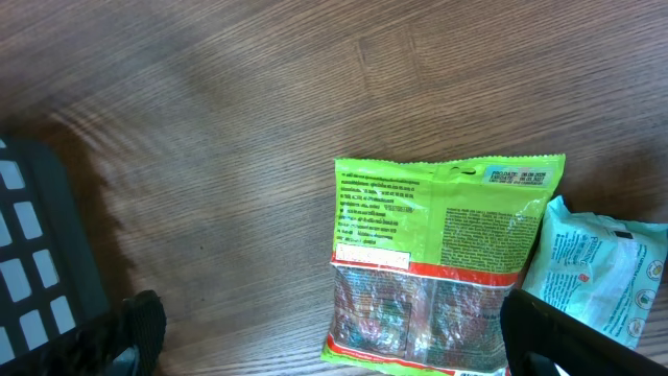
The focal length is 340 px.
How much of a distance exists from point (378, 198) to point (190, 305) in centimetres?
18.7

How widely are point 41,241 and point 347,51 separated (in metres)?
0.26

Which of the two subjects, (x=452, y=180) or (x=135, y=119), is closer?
(x=452, y=180)

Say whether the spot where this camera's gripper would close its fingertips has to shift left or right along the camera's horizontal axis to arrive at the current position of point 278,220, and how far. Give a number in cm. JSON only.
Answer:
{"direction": "left", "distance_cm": 4.4}

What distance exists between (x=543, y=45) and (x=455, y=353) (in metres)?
0.22

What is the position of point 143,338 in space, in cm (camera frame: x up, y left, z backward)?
(-3.8, 4.9, -8.6)

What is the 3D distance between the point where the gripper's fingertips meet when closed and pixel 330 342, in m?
0.17

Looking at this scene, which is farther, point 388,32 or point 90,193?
point 90,193

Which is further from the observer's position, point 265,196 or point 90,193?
point 90,193

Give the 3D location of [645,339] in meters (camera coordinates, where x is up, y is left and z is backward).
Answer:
(-0.107, -0.221, -0.239)

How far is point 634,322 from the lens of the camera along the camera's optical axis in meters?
0.21

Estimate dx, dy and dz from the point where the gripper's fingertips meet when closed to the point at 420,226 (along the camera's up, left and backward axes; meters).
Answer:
(0.010, -0.056, -0.127)

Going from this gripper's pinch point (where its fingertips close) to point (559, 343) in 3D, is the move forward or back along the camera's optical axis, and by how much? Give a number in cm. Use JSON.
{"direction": "back", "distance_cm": 2.5}

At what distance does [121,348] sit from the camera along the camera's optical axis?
0.256ft

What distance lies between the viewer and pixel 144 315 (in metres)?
0.09

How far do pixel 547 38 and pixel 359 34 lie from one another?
4.95 inches

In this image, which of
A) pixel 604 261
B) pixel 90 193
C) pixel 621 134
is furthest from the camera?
pixel 90 193

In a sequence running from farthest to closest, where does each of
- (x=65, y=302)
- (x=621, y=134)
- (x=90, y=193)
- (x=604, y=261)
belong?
(x=90, y=193), (x=65, y=302), (x=621, y=134), (x=604, y=261)

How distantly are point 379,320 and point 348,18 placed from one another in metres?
0.21

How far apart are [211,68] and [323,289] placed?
0.19m

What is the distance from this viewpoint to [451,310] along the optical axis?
0.734 feet

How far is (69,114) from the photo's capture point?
0.28 meters

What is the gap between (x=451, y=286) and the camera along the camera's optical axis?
22.1cm

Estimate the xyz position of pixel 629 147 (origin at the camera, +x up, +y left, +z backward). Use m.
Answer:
(0.028, -0.198, -0.225)

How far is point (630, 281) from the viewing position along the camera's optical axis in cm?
20.4

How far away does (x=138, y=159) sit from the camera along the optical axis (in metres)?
0.28

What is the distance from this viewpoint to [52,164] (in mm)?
275
